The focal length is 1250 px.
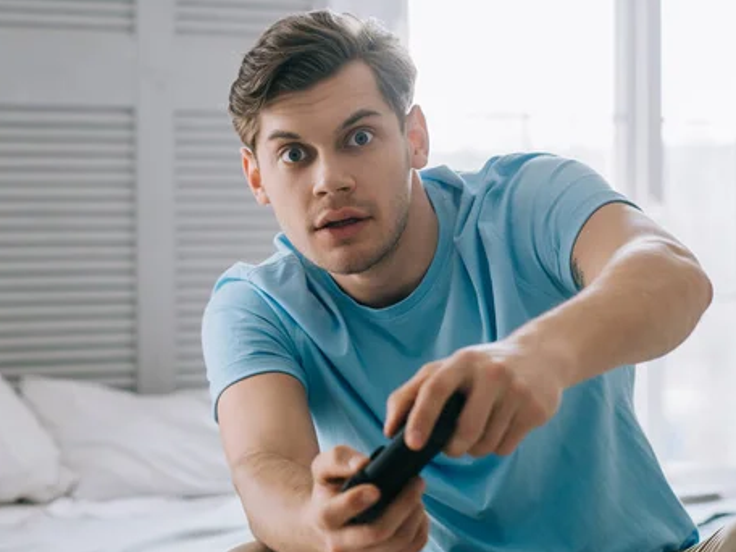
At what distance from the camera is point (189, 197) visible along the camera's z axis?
306cm

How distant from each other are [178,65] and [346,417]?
69.4 inches

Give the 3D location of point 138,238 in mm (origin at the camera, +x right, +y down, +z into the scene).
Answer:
(-554, -91, 3004)

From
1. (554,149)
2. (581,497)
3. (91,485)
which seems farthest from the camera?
(554,149)

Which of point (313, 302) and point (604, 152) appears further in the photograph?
point (604, 152)

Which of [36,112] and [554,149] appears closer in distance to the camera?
[36,112]

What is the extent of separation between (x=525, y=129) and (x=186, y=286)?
1.07 meters

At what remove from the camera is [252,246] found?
3.13m

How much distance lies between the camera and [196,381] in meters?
3.07

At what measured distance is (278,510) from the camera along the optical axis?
3.81 feet

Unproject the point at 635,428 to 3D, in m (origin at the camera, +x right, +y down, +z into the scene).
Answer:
(0.31, 0.18, 1.45)

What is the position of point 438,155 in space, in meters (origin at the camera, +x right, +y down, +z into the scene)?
(0.19, -0.32, 3.38)

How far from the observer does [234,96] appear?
59.7 inches

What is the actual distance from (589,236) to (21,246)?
6.34 feet

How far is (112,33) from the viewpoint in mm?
3007

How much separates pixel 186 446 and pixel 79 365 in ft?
1.54

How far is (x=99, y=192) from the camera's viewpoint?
2983 mm

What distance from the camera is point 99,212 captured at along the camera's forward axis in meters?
2.99

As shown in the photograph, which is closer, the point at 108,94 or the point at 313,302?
the point at 313,302

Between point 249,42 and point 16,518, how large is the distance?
4.48ft

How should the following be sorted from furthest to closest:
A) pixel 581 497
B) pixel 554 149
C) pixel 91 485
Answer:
pixel 554 149 → pixel 91 485 → pixel 581 497

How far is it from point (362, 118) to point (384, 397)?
12.9 inches

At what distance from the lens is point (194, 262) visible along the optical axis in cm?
307
